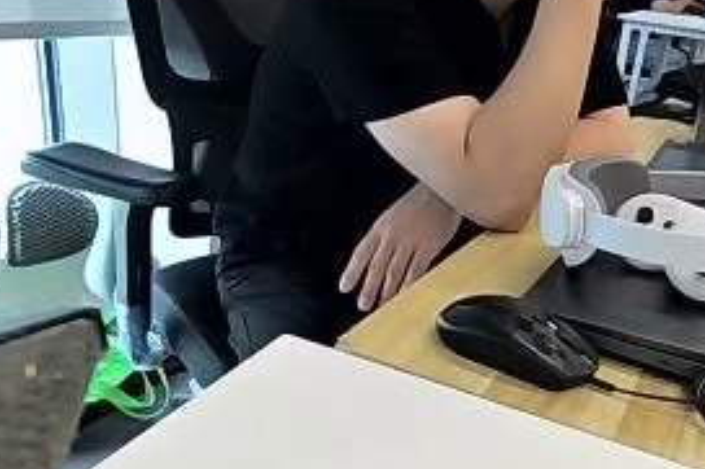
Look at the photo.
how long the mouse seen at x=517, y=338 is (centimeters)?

About 10.6cm

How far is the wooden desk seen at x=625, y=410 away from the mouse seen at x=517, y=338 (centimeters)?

About 7.8cm

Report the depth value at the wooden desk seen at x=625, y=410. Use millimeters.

About 463mm

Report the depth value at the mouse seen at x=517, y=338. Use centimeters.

About 48.1cm

